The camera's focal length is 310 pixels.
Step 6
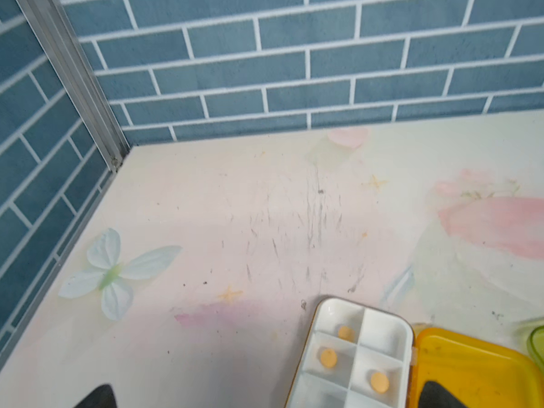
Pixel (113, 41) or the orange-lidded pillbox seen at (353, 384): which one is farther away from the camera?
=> Pixel (113, 41)
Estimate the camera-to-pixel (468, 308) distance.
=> 227 millimetres
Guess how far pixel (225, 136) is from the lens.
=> 486 millimetres
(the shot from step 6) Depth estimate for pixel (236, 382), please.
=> 209 millimetres
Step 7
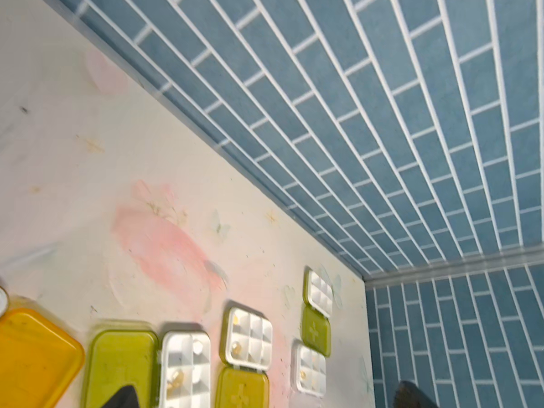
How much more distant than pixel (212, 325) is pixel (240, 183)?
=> 135 millimetres
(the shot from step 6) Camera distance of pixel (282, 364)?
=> 215 millimetres
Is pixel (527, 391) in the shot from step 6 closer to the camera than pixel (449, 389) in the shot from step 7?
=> Yes
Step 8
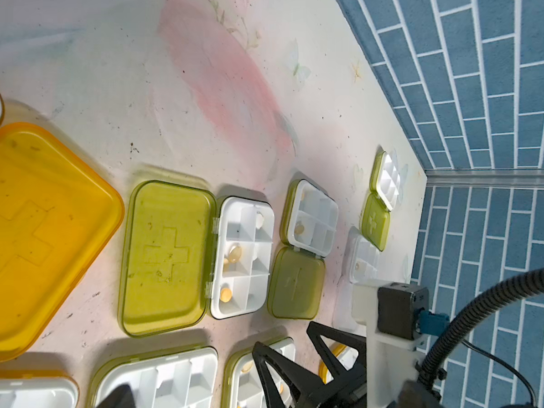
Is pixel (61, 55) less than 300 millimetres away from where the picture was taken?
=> Yes
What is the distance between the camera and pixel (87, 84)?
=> 176 millimetres
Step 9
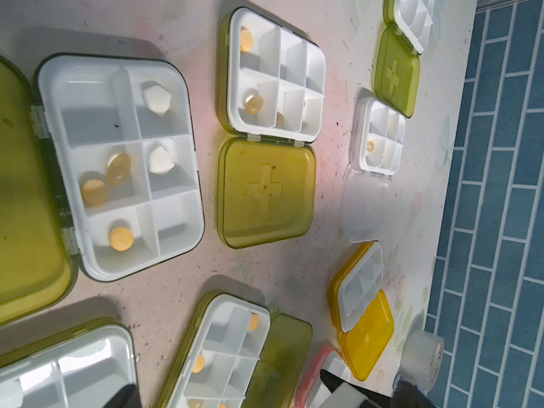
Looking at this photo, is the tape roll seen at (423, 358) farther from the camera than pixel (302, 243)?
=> Yes
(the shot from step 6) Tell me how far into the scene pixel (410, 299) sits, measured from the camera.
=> 237 millimetres
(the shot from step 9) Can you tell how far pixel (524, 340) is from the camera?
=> 575 millimetres
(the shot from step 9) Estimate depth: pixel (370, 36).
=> 314 millimetres
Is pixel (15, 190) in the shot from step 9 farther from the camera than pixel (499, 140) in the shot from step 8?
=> No
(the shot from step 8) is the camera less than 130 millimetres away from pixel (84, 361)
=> No
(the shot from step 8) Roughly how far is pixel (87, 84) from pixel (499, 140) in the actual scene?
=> 733 millimetres
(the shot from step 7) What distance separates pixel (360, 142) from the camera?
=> 515 millimetres
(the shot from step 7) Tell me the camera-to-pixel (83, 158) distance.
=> 316 millimetres
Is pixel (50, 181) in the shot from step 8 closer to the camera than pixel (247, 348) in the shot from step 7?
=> Yes
